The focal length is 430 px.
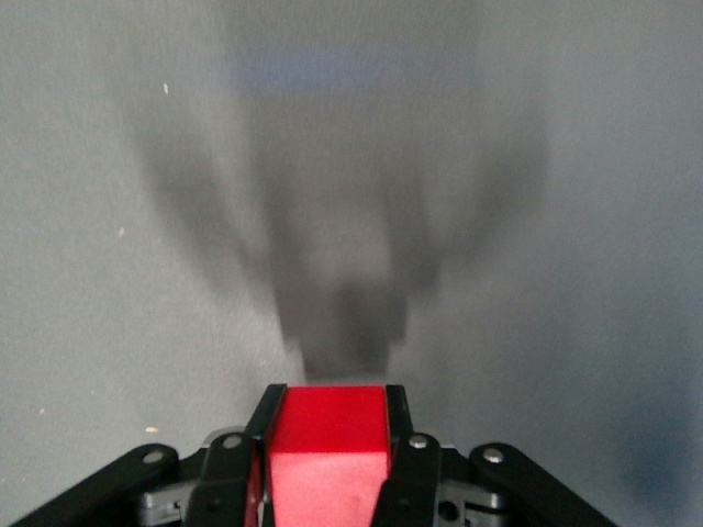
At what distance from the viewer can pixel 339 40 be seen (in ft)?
0.447

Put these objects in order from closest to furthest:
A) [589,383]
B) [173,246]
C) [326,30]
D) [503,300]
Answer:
[326,30], [173,246], [503,300], [589,383]

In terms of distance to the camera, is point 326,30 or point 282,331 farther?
point 282,331

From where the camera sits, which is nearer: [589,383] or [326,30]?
[326,30]

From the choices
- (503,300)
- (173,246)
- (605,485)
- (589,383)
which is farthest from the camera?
(605,485)

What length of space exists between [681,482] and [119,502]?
28.2 cm

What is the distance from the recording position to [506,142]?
0.507ft

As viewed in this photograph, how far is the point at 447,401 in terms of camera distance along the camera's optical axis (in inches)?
7.72

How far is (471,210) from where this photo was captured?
0.163m

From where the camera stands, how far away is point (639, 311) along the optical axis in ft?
0.620

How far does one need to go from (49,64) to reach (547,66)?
0.162 m

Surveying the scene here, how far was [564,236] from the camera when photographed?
171 mm

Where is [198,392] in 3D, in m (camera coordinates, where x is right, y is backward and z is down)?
(-0.066, -0.180, 0.054)

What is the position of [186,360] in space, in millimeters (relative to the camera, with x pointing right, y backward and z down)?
(-69, -174, 39)

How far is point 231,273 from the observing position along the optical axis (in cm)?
16.2

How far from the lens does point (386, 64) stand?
140 mm

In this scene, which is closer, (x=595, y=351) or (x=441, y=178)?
(x=441, y=178)

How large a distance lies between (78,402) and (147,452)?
0.089 meters

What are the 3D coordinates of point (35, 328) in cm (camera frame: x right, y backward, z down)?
(-12.2, -16.2, 2.4)

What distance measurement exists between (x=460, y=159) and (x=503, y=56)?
3.6cm

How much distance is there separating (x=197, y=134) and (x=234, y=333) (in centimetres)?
7.7

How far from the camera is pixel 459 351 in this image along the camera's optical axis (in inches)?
7.34

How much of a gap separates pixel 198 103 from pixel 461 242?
0.107 m
